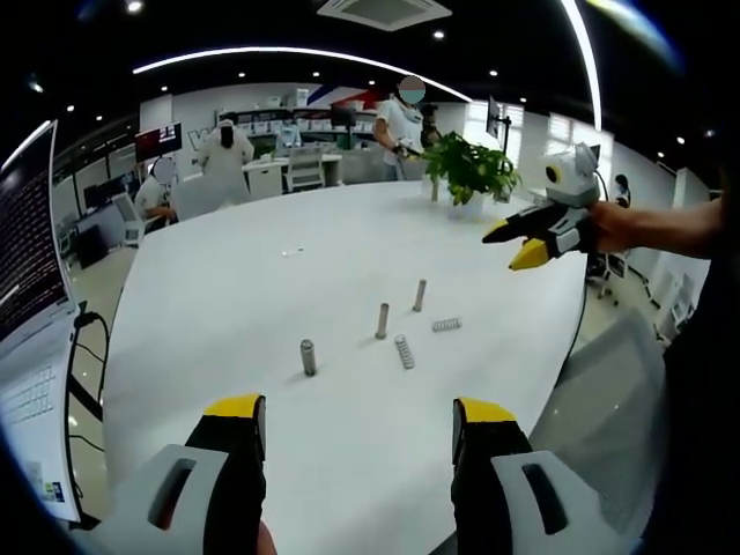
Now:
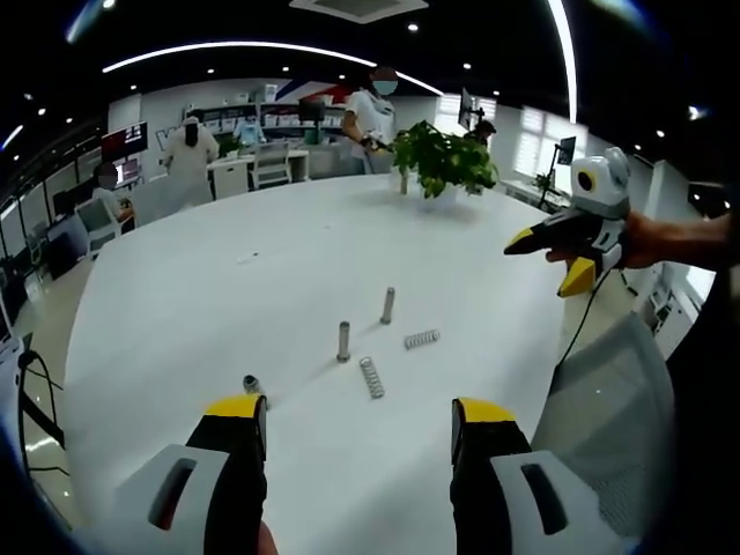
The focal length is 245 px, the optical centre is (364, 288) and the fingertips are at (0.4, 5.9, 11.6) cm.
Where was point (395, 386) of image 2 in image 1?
[425, 362]
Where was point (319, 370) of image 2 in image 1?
[360, 344]
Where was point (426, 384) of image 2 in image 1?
[450, 363]
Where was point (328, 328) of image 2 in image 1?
[368, 312]
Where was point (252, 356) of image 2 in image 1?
[301, 331]
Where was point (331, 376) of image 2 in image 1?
[369, 350]
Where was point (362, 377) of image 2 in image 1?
[396, 352]
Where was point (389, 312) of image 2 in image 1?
[420, 301]
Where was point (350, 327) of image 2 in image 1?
[389, 309]
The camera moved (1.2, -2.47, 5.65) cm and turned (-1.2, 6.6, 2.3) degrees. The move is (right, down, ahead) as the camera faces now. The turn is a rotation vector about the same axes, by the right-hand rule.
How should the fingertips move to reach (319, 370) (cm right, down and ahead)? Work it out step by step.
Same point in image 1: (360, 344)
Lens distortion: too large to triangulate
Depth ≈ 27.7 cm
Right of the camera ≈ -5.3 cm
Down from the camera ≈ 9.8 cm
From the fingertips = (right, down, depth) - fingertips = (-5.3, 9.8, 27.7) - (0.4, 5.9, 11.6) = (-5.7, 3.9, 16.1) cm
If I closed now, would that point be between the fingertips? no
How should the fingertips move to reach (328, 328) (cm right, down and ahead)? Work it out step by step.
Same point in image 1: (368, 312)
Lens distortion: small
With the camera's turn undone = (368, 312) rotated by (1.2, -6.6, -2.3) degrees = (341, 307)
Disparity in y = 307 - 328 = -21 px
Pixels from centre = 307 - 288 = 19 px
Depth = (focal length · move down - pixels from centre · move ahead) / disparity = (245 · (-2.47) - 19 · 5.65) / (-21) = (-605.15 - 107.35) / (-21) = -712.5 / (-21) = 33.9 cm
Right of the camera ≈ -5.0 cm
Down from the camera ≈ 5.8 cm
From the fingertips = (right, down, depth) - fingertips = (-5.0, 5.8, 33.9) - (0.4, 5.9, 11.6) = (-5.4, -0.1, 22.3) cm
If I closed now, would that point be between the fingertips? no
